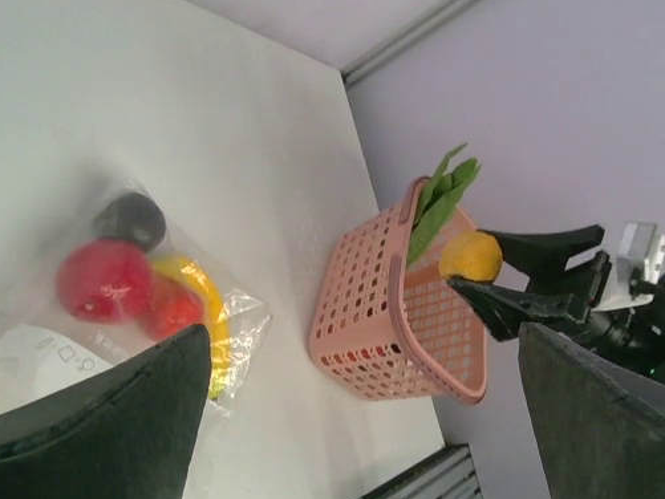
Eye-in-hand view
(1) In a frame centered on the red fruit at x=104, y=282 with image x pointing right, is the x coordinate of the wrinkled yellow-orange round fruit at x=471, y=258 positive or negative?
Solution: positive
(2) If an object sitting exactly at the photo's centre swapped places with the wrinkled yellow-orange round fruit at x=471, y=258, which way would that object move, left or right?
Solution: right
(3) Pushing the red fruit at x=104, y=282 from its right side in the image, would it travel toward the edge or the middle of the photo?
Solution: the edge
